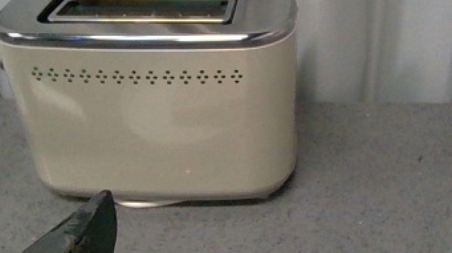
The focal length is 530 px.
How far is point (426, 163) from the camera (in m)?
0.55
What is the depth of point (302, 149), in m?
0.57
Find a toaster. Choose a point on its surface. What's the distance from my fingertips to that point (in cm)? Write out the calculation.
Where the fingertips would meet: pixel (320, 205), depth ≈ 10.0 cm
Toaster: pixel (153, 77), depth ≈ 41.4 cm
Ahead = object depth - fingertip depth = 41.4 - 10.0 = 31.4 cm
Right of the fingertips ≈ -10.7 cm
Down from the fingertips ≈ -3.0 cm
Distance = √(ahead² + right² + down²) = √(31.4² + (-10.7)² + (-3.0)²) = 33.3 cm
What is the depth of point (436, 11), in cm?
59.9
